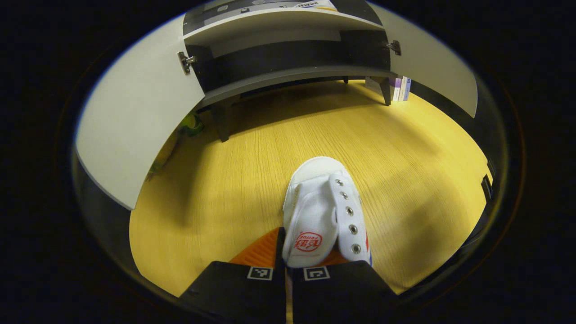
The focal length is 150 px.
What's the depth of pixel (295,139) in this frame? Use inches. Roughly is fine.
10 inches
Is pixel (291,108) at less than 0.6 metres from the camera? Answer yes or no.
yes
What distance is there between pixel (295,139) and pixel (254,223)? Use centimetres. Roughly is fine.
18 centimetres
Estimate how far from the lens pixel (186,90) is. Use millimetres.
150 millimetres
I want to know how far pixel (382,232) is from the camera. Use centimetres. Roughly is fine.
13 centimetres
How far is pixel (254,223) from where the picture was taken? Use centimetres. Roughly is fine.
17 centimetres
